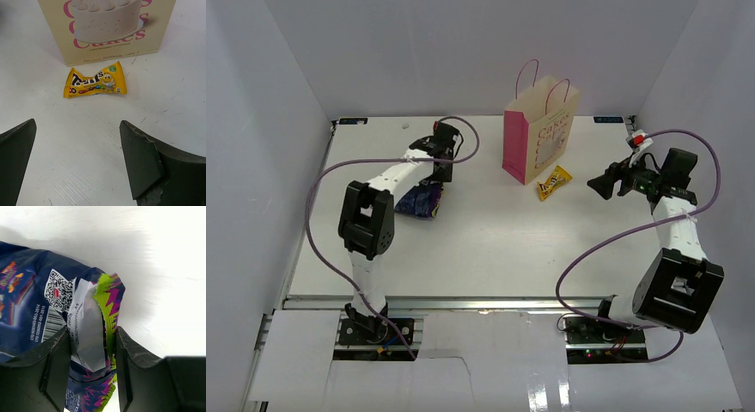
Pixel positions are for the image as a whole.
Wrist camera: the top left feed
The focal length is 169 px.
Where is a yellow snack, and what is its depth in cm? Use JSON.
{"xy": [94, 80], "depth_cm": 33.0}
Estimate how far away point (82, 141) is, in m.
0.33
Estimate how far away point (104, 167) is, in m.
0.31
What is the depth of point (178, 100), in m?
0.33
